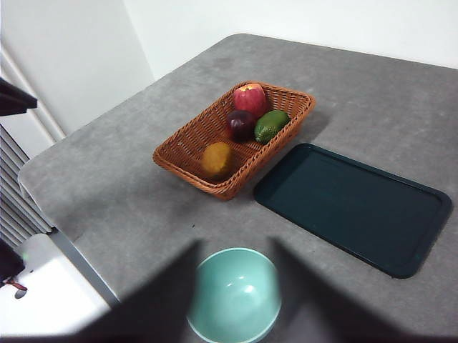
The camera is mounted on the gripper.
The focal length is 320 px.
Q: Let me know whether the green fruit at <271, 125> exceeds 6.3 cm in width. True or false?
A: False.
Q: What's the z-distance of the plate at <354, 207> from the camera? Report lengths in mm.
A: ~497 mm.
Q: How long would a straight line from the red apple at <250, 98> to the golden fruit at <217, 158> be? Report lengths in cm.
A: ~16.6 cm.
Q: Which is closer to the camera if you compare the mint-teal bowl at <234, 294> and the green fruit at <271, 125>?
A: The mint-teal bowl.
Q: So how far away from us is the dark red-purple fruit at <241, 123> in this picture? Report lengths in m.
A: ~0.609 m.
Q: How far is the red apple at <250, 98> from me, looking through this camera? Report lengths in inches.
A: ~25.3 in.
